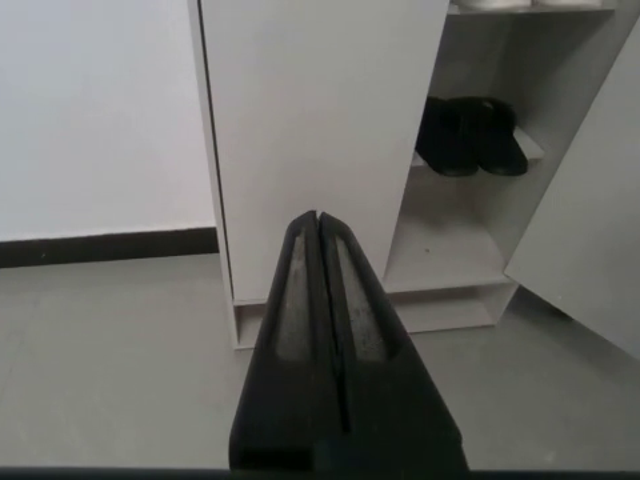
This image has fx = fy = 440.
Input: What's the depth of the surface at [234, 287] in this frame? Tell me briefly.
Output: Maybe 0.626 metres.
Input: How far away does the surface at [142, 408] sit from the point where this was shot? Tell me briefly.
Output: Maybe 0.677 metres.
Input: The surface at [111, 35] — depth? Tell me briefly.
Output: Approximately 0.619 metres.
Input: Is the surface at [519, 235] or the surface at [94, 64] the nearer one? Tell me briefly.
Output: The surface at [94, 64] is in front.
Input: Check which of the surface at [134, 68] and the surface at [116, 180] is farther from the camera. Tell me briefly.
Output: The more distant is the surface at [116, 180].
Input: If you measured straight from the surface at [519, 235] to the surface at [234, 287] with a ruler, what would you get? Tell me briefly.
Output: Roughly 0.465 metres in a straight line.
